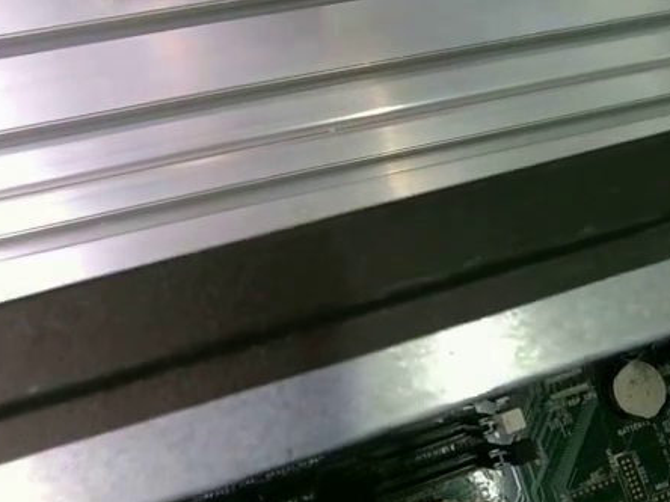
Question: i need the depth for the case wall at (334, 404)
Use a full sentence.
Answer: The case wall at (334, 404) lies at roughly 1.9 in from the camera.

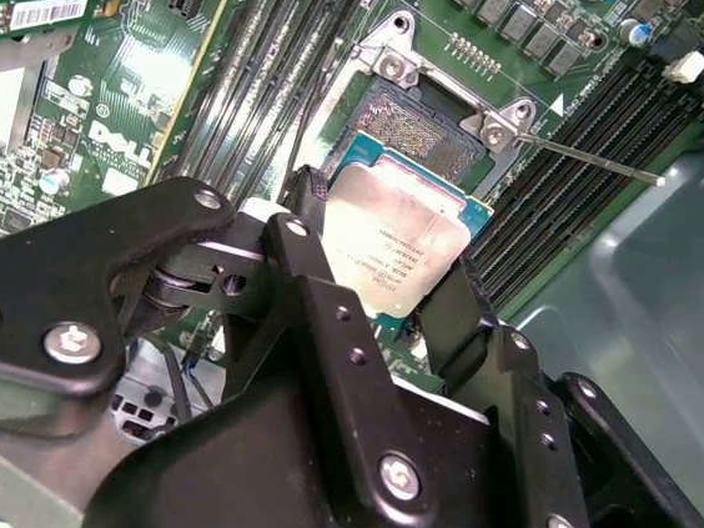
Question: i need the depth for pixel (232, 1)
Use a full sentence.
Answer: Pixel (232, 1) lies at roughly 5.9 in from the camera.

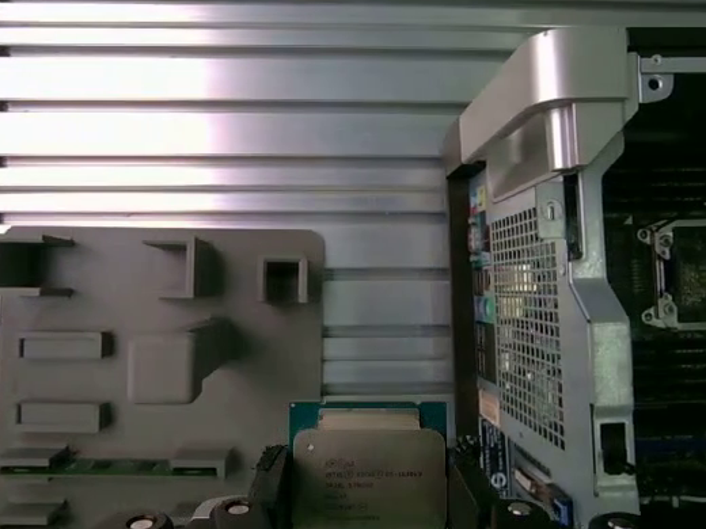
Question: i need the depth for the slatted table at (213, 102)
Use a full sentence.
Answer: The slatted table at (213, 102) lies at roughly 14.7 in from the camera.

